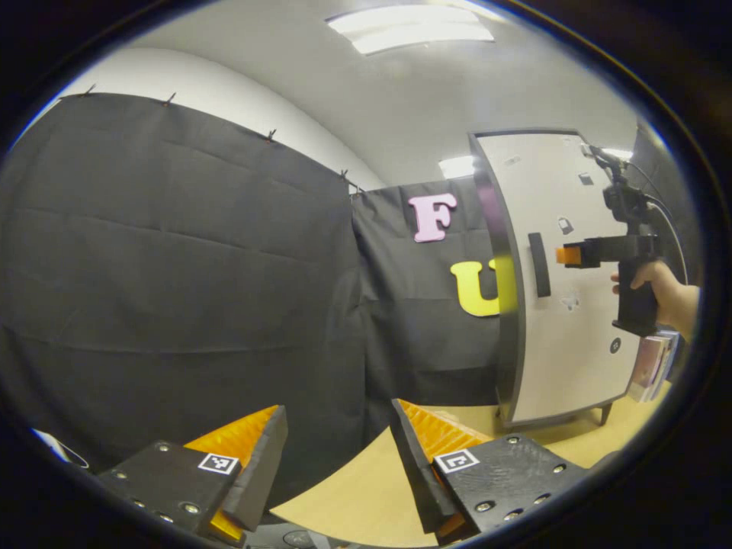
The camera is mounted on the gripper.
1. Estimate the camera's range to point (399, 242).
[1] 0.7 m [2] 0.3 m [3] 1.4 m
3
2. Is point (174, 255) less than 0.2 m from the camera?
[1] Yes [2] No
2
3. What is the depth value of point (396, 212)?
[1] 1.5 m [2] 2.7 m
1
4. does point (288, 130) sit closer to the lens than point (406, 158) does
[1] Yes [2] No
1
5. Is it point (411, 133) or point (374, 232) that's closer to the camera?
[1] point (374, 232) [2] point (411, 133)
1
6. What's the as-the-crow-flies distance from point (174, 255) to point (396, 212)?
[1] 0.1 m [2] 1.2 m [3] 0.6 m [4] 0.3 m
2
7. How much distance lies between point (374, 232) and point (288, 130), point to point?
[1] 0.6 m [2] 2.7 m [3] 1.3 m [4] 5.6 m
3
